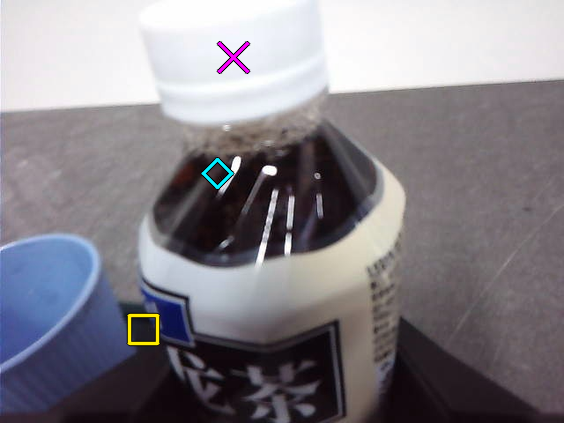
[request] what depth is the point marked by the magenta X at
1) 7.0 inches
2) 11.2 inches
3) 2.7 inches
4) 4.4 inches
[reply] 3)
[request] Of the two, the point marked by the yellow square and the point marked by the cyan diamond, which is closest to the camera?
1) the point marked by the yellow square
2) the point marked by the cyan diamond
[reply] 2)
